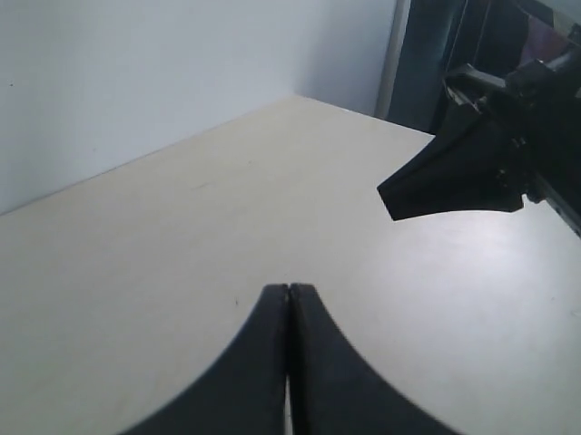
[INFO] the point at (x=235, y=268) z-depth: 54.0 cm
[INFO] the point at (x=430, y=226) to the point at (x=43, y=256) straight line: 51.0 cm
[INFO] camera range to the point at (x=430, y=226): 64.3 cm
